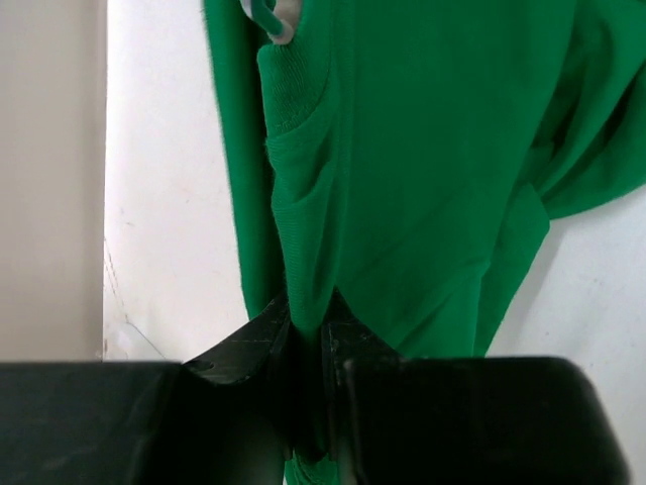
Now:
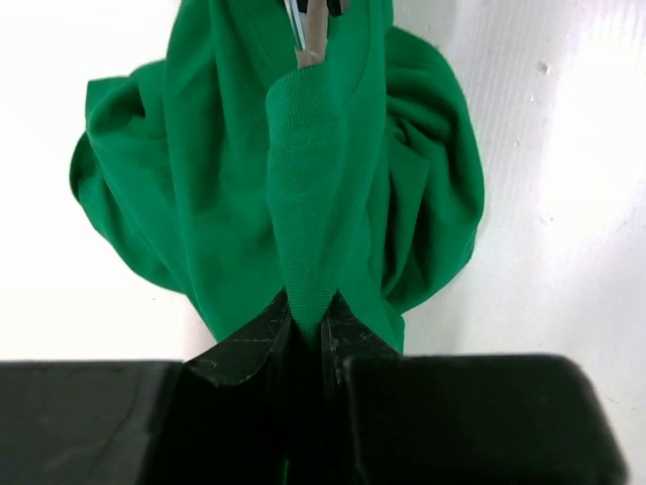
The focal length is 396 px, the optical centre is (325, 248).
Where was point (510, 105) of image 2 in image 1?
out of view
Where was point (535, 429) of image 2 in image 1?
on the gripper
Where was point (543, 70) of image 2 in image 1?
out of view
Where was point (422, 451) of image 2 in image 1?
on the gripper
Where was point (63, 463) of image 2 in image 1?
on the gripper
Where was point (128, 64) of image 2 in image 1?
out of view
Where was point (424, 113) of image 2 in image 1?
out of view
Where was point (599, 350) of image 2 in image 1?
out of view
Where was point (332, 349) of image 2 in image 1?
on the gripper
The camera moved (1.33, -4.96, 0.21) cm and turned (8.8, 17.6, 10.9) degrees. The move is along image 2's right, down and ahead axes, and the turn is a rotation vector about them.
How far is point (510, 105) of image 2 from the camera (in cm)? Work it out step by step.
Same point in image 1: out of view, so can't triangulate
Depth by eye ≈ 22.8 cm
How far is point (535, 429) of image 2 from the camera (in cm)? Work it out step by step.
Same point in image 1: it moves with the camera, so can't triangulate
Depth by eye ≈ 3.0 cm
